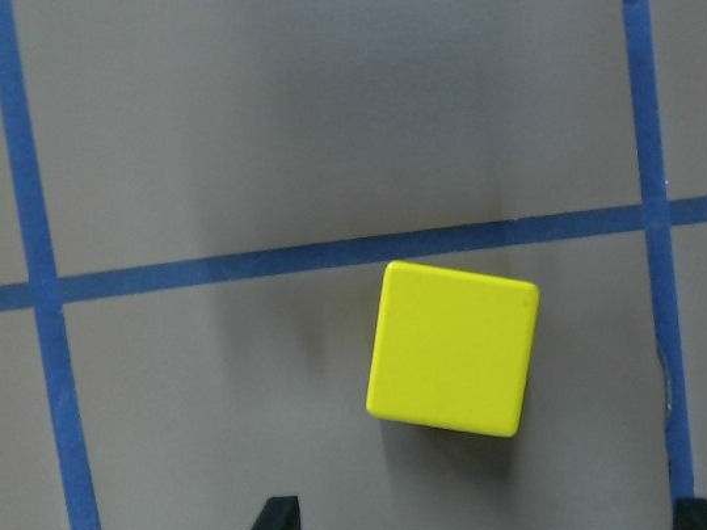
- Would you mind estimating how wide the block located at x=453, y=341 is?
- 4.9 centimeters or so.
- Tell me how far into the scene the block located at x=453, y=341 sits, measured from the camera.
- 18.8 centimeters, roughly.
